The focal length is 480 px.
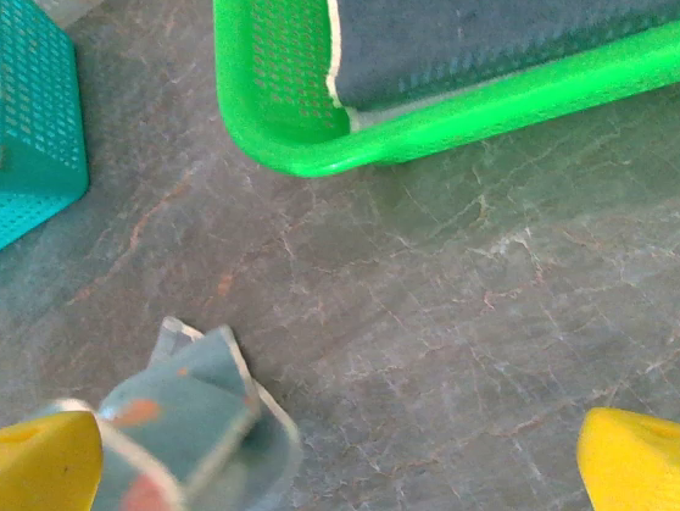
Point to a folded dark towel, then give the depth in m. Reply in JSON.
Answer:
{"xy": [491, 26], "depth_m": 0.252}

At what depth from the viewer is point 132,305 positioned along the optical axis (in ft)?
1.312

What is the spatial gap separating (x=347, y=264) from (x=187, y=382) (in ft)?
0.463

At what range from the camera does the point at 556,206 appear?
262mm

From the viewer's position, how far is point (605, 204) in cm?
25.1

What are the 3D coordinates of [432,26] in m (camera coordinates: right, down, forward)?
(0.053, -0.131, 0.271)

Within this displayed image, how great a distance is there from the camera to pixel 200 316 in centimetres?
36.4

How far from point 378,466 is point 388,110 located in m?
0.212

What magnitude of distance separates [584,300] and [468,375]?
0.073m

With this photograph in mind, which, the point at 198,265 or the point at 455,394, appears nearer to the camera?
the point at 455,394

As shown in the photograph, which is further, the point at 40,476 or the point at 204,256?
the point at 204,256

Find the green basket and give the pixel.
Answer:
(296,135)

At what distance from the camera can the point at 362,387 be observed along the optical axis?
11.63 inches

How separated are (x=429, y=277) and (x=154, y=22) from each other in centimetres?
37.1

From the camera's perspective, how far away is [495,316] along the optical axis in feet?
0.875

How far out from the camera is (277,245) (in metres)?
0.343

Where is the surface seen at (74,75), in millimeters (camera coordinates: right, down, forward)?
(-272, -185, 482)

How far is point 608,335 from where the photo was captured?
241 millimetres

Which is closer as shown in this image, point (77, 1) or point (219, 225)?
point (219, 225)
